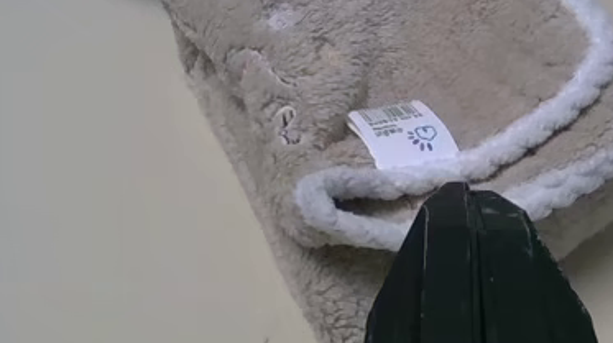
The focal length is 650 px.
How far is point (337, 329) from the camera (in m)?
0.18
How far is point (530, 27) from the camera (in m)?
0.21
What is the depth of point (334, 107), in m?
0.20
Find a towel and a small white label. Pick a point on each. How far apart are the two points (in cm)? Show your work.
Towel: at (410, 4), depth ~ 22.9 cm
Small white label: at (401, 135), depth ~ 18.8 cm
Difference across the image ~ 4.7 cm
Depth difference = 22.9 - 18.8 = 4.1 cm
Straight-line distance = sqrt(difference across the image**2 + depth difference**2) = sqrt(4.7**2 + 4.1**2) = 6.2 cm
